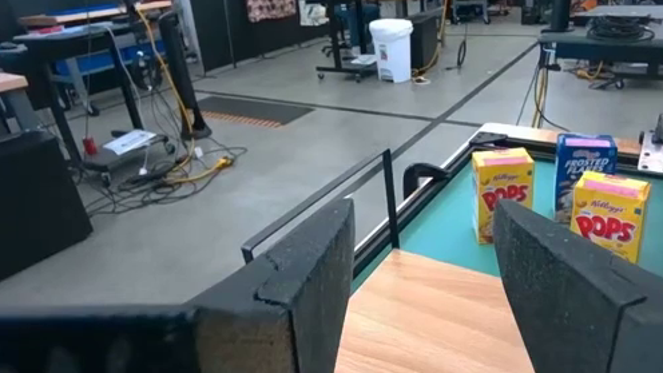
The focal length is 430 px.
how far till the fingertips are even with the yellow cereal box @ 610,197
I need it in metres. 0.318 m
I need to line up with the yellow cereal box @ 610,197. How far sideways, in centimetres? 22.8 cm to the right
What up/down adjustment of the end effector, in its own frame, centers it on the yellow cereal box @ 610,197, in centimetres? 15.8 cm down
